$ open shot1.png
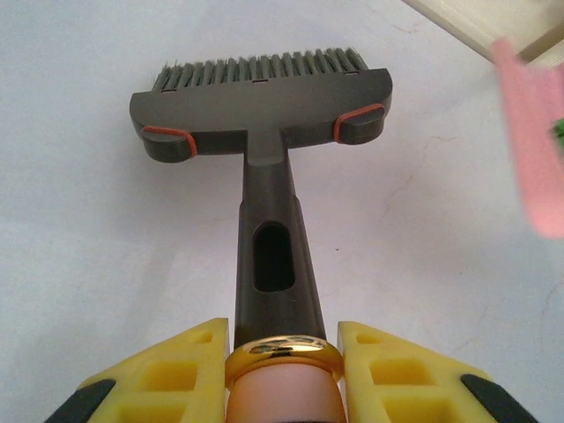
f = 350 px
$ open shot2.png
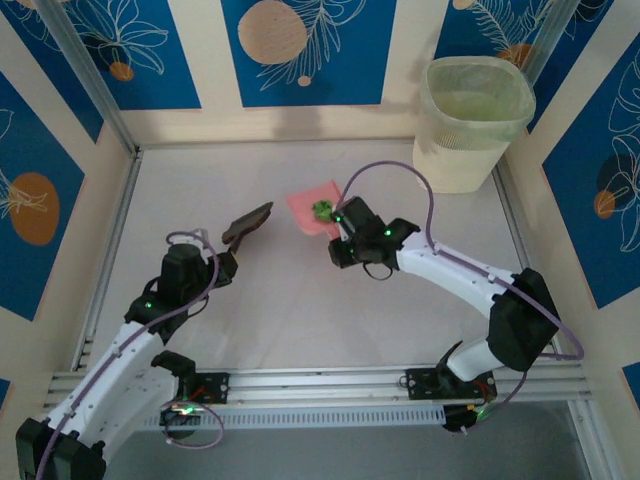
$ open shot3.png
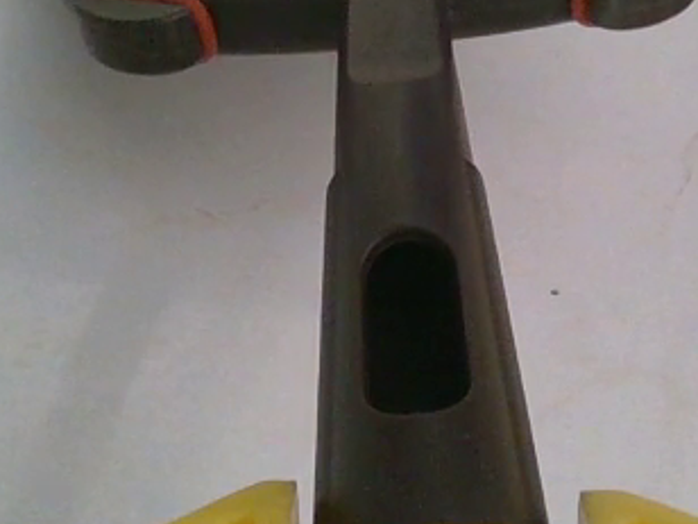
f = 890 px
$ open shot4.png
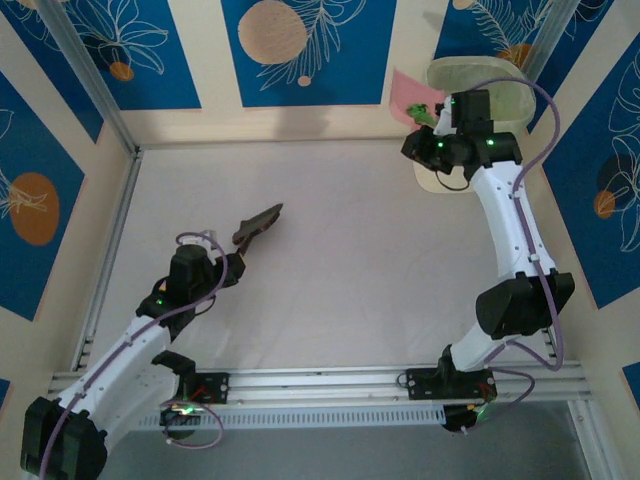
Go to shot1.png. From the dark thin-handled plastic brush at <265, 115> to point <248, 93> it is 0.023 m.
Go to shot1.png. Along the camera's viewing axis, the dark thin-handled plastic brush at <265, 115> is 0.169 m out.
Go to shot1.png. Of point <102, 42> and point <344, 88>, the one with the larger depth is point <102, 42>.
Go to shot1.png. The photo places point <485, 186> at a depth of 0.460 m.
